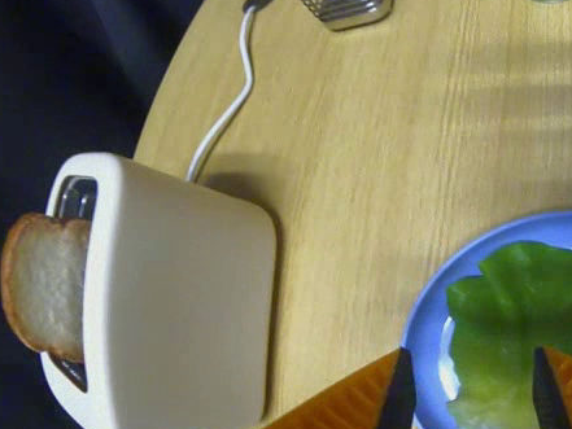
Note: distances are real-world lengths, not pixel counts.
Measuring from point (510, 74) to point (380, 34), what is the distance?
0.14 metres

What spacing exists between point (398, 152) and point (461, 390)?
0.21m

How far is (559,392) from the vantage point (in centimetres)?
9.3

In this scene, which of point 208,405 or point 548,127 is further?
point 208,405

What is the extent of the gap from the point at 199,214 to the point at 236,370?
0.14m

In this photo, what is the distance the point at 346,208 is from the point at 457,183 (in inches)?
3.64

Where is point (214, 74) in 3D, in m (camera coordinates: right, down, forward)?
(-0.102, -0.192, 0.511)

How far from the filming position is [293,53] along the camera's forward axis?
43.2cm

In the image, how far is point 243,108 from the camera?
1.488 feet

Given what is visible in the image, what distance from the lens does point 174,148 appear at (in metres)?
0.52

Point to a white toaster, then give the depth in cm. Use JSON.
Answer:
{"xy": [174, 303], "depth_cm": 27.1}

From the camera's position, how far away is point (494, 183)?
10.53 inches

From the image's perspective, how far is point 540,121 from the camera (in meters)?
0.26

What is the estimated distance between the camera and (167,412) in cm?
25.9

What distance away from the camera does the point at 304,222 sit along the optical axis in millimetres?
362

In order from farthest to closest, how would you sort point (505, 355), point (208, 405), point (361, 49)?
1. point (361, 49)
2. point (208, 405)
3. point (505, 355)

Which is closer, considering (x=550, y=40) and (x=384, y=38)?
(x=550, y=40)

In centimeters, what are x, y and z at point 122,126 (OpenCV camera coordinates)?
(-38.2, -20.2, 88.7)
